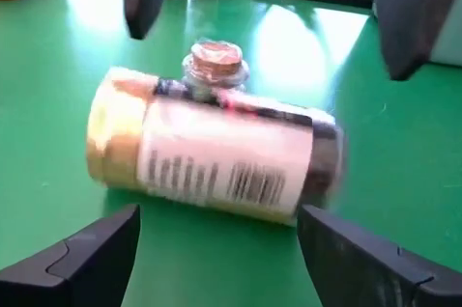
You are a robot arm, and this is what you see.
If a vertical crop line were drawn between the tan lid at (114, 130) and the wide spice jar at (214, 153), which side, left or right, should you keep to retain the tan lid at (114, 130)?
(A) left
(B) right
(A) left
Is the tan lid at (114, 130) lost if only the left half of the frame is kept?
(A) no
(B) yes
(A) no
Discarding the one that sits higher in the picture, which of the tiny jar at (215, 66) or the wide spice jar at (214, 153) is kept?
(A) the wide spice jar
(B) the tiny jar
(A) the wide spice jar
